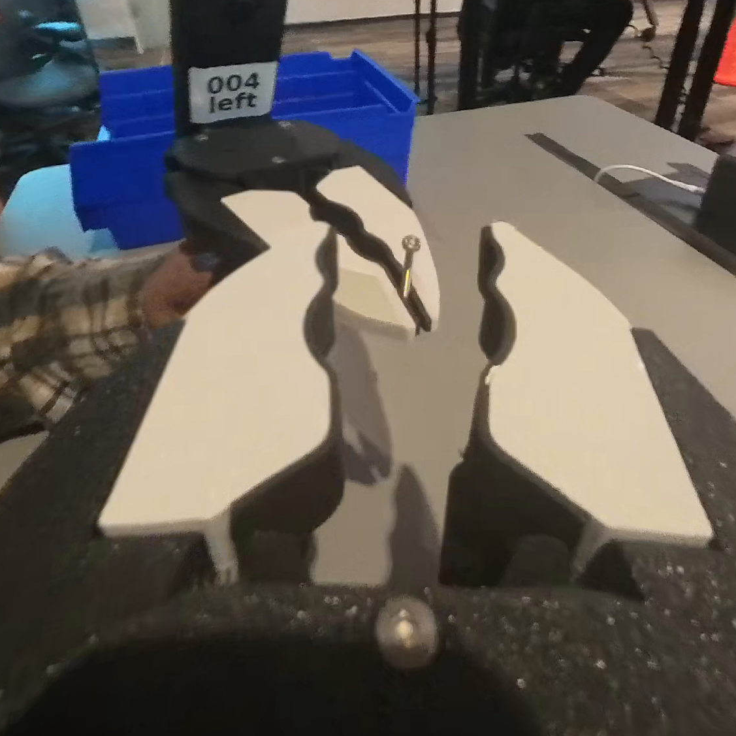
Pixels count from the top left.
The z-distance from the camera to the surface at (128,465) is 2.9 inches.
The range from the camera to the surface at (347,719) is 2.0 inches.
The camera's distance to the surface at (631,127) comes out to 24.0 inches.
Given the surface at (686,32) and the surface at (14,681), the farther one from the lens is the surface at (686,32).
